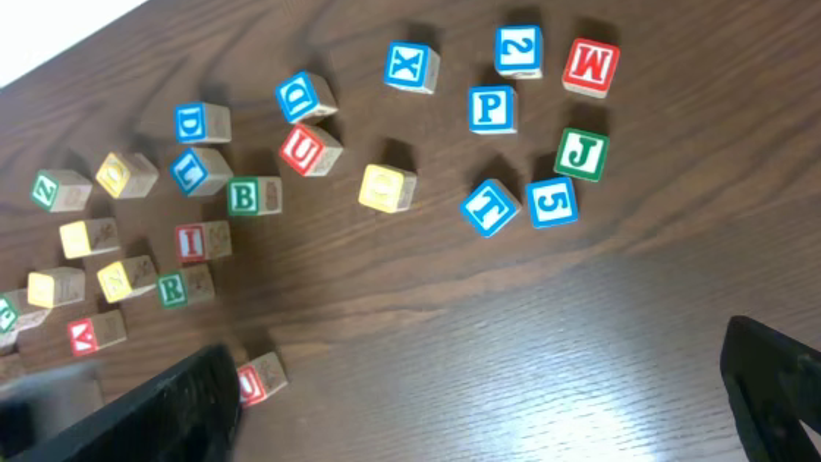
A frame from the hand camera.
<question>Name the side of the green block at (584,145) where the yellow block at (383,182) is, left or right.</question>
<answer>left</answer>
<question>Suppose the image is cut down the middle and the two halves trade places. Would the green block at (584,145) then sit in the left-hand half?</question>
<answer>yes</answer>
